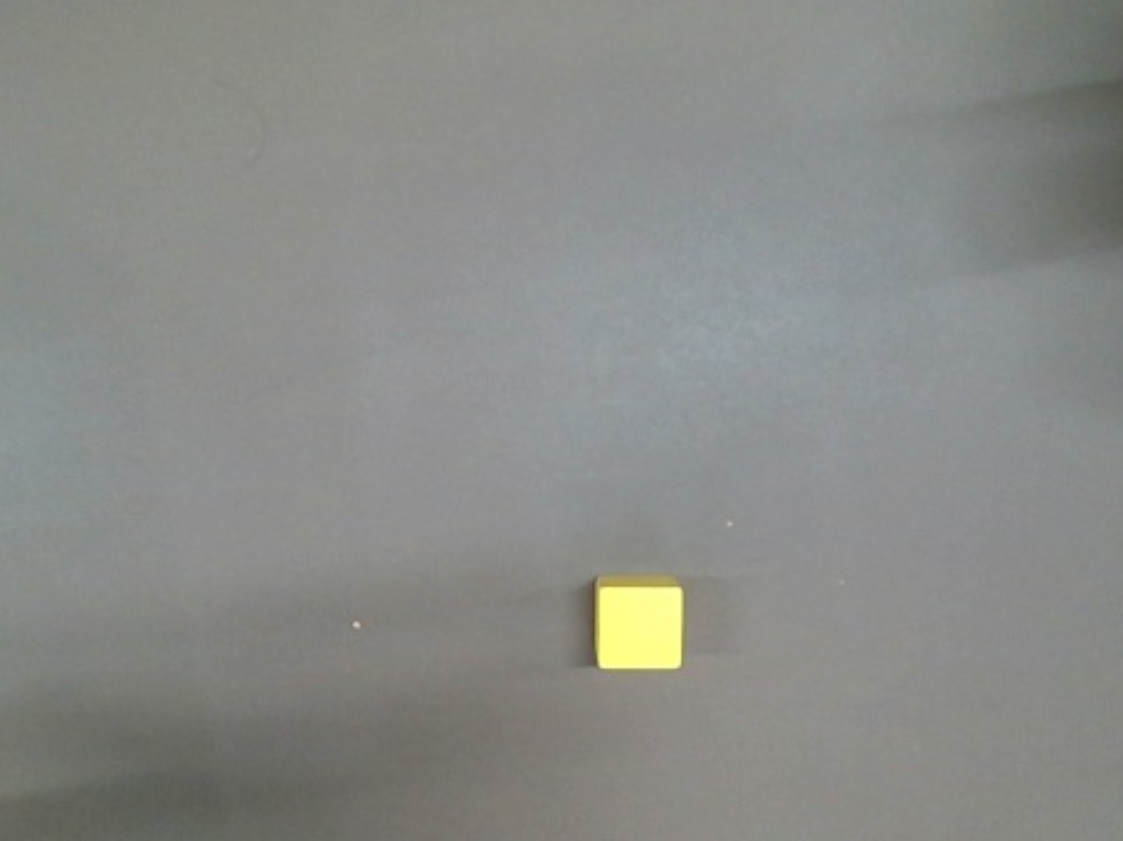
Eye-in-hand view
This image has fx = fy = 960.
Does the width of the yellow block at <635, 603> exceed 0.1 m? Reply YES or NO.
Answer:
NO
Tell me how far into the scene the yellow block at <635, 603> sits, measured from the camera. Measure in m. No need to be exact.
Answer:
0.57 m
